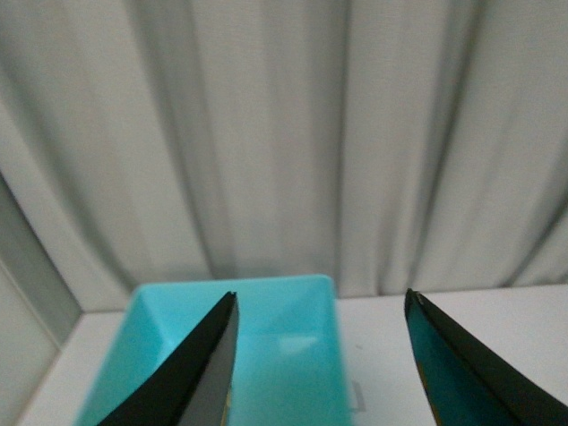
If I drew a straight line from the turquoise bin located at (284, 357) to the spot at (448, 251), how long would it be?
The distance is about 25.6 centimeters.
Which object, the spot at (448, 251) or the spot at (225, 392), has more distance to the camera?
The spot at (448, 251), by depth.
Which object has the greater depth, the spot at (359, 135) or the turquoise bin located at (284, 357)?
The turquoise bin located at (284, 357) is further away.
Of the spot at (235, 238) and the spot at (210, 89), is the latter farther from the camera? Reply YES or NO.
NO
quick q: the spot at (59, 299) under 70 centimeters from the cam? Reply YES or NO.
YES
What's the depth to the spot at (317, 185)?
That's 41.6 centimeters.
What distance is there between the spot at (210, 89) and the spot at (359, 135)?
Best guess: 15.5 centimeters.
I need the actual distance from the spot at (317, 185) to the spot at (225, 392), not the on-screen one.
Approximately 34.2 centimeters.
